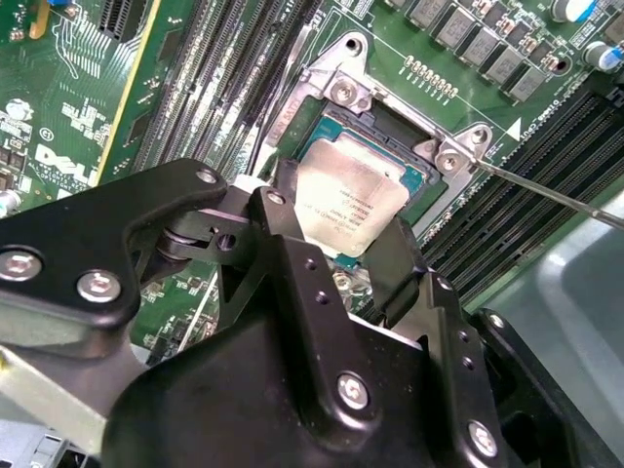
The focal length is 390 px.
the open socket located at (x=418, y=184) distance from lens - 14.9 centimetres
depth separation the point at (x=247, y=343) to the point at (x=137, y=93) - 4.4 centimetres
est. distance the open socket located at (x=418, y=184) to the point at (x=247, y=343) - 10.3 centimetres
lens-to-point at (x=395, y=410) distance - 7.1 centimetres
the point at (x=400, y=400)/the point at (x=389, y=175) farther from lens - the point at (x=389, y=175)
range to the point at (x=202, y=48) - 12.7 centimetres
point-to-point distance the point at (x=395, y=410)–the point at (x=137, y=93) - 10.8 centimetres
the point at (x=398, y=311) distance from lens - 12.4 centimetres
